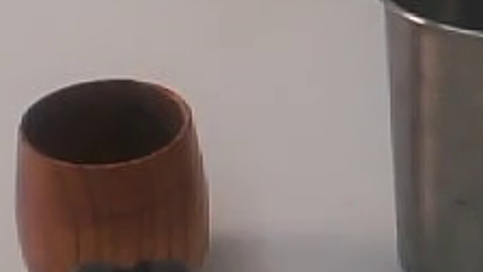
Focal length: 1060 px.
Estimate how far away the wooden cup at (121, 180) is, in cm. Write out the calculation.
Real size ≈ 7.3 cm
Opposite edges: (15, 203), (201, 164)
Size in the image = √((201 - 15)² + (203 - 164)²) = 190 px
Distance from the camera = focal length × real size / size in the image = 1060 × 7.3 / 190 = 40.7 cm
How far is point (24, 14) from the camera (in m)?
0.710
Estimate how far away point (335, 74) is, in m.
0.595
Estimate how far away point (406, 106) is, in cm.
38.6
